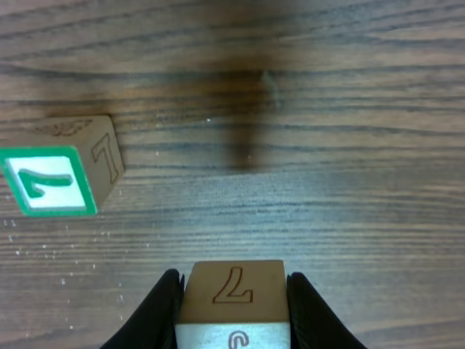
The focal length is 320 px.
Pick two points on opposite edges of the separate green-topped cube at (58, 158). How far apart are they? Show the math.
Actual size ~ 3.9 cm
Edge pixels: (56, 118), (62, 215)
Apparent size = sqrt((62 - 56)**2 + (215 - 118)**2) = 97 px
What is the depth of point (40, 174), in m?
0.111
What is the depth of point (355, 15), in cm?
11.2
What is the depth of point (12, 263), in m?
0.174
